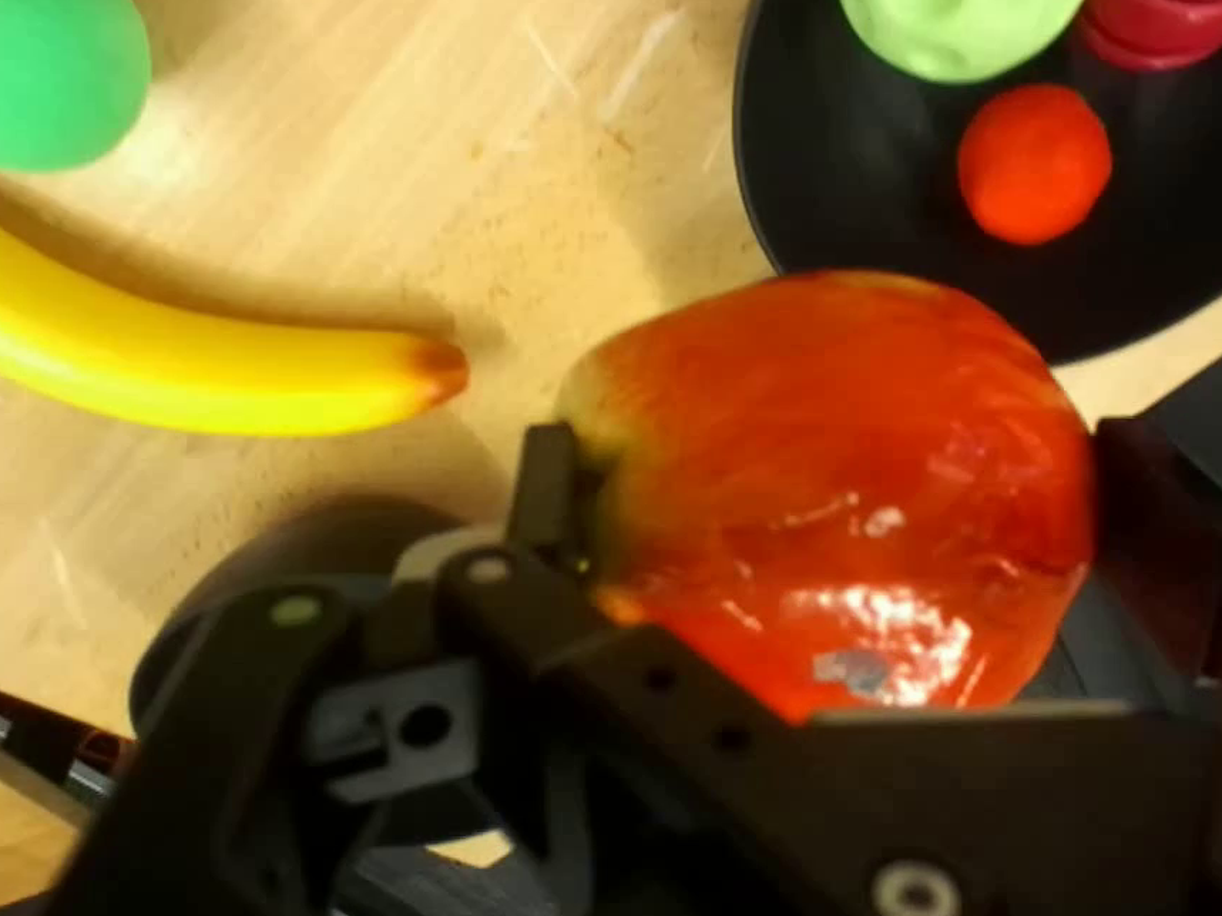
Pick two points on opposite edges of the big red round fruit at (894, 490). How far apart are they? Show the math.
True size ≈ 6.5 cm
Opposite edges: (615, 511), (1093, 476)
Size in the image = √((1093 - 615)² + (511 - 476)²) = 479 px
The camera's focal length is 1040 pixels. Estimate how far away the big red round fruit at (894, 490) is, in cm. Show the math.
Distance from the camera = focal length · true size / size in the image = 1040 · 6.5 / 479 = 14.1 cm
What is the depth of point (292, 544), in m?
0.364
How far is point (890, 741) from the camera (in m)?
0.090
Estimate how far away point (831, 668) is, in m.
0.133
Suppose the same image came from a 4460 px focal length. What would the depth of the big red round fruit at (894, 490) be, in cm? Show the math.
Distance from the camera = focal length · true size / size in the image = 4460 · 6.5 / 479 = 60.5 cm
